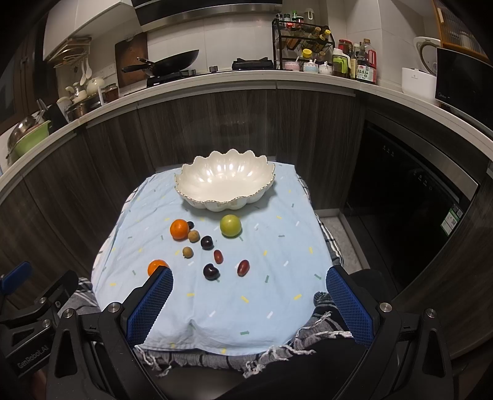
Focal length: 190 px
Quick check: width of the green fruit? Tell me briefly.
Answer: The true width of the green fruit is 1.9 in.
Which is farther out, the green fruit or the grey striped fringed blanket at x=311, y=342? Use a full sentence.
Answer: Comparing how far the green fruit and the grey striped fringed blanket are from the camera, the farther is the green fruit.
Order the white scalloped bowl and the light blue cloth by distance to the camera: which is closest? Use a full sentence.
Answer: Looking at the white scalloped bowl and the light blue cloth, what sits nearer the lens is the light blue cloth.
